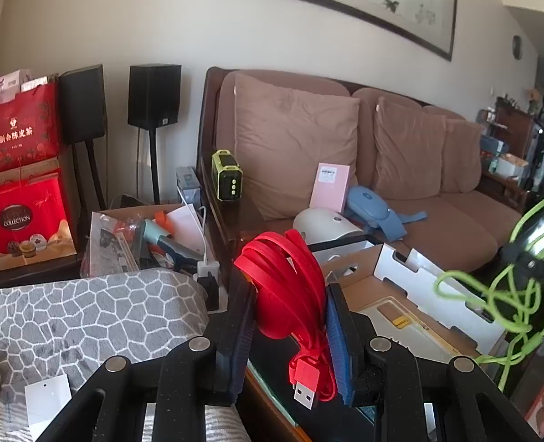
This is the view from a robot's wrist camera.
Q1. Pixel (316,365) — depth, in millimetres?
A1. About 110 mm

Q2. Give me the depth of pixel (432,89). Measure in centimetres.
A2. About 157.6 cm

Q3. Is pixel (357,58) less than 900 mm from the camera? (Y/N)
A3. N

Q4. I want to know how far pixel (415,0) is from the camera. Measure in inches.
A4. About 46.5 in

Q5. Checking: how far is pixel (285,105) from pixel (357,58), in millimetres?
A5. About 659 mm

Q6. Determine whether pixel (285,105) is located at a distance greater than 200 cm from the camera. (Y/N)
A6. N

